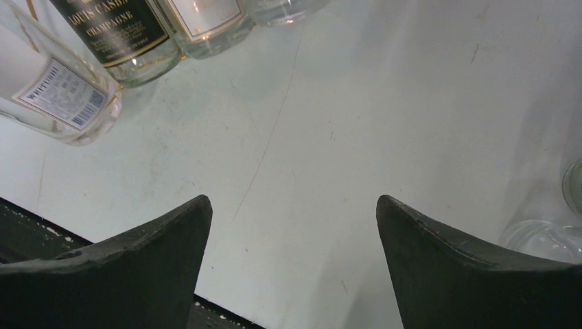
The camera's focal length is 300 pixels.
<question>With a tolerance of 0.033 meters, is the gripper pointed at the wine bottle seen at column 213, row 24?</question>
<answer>no</answer>
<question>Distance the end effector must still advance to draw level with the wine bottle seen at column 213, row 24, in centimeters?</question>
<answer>20</answer>
